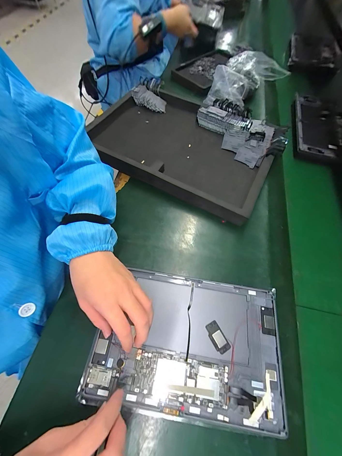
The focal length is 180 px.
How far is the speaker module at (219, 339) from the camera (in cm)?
25.7
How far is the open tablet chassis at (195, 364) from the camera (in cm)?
25.8
